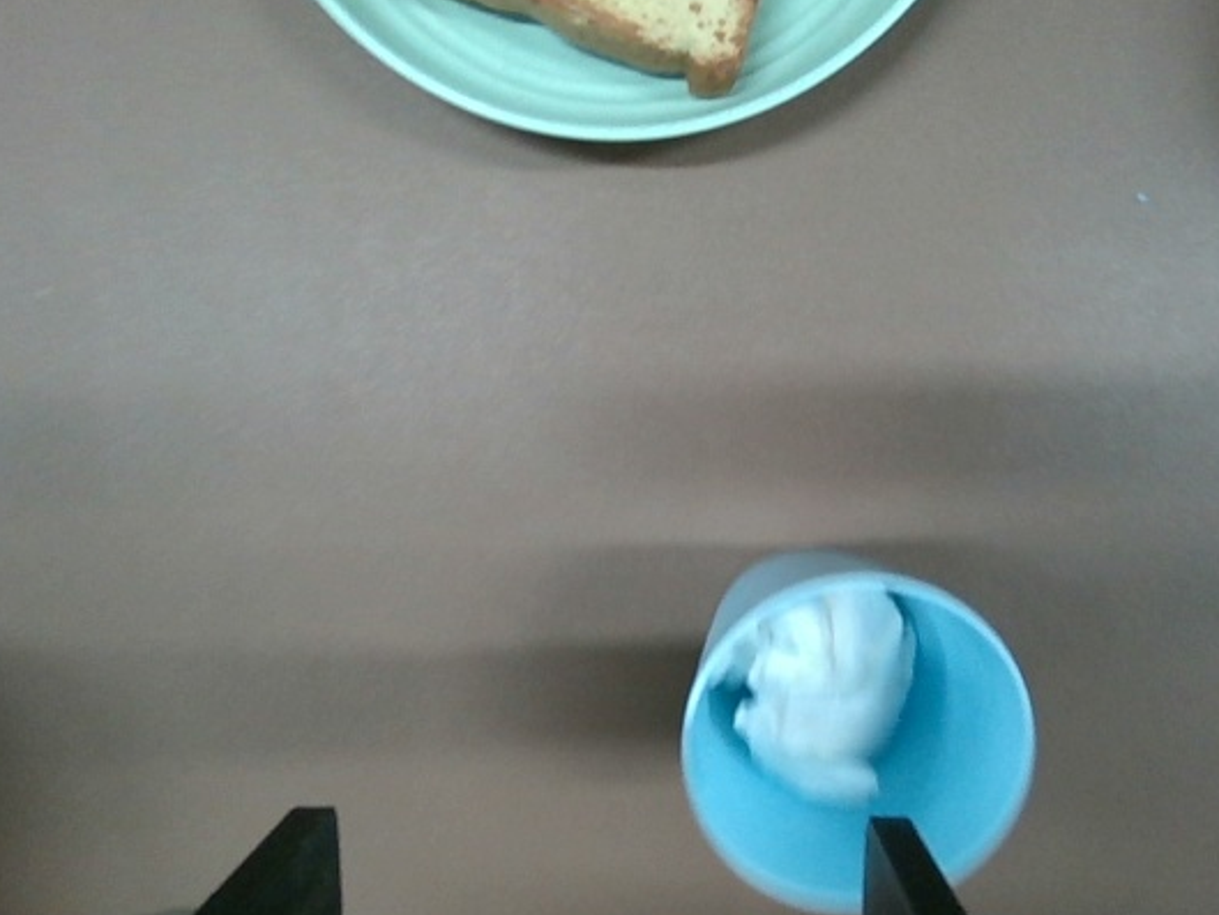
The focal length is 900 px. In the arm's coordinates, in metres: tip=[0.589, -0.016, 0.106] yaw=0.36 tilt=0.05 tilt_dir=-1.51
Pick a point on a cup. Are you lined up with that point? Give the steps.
Cup: pixel (957, 759)
Going straight down, the gripper lands at: (632, 674)
Offset right in the picture ≈ 0.084 m
Offset up in the picture ≈ -0.005 m
Picture right, in the arm's axes = (cos(yaw), sin(yaw)) = (cos(0.36), sin(0.36)) = (0.936, 0.352)
Picture up, in the arm's axes = (-sin(yaw), cos(yaw)) = (-0.352, 0.936)
Move = offset right * picture right + offset up * picture up = 0.084 * (0.936, 0.352) + (-0.005) * (-0.352, 0.936) = (0.080, 0.025) m
Goal = tip + move = (0.589, -0.016) + (0.080, 0.025) = (0.669, 0.009) m
Length of the move = sqrt(0.080^2 + 0.025^2) = 0.084 m
Lined up (within 0.02 m)? 0.084 >= 0.02, so no
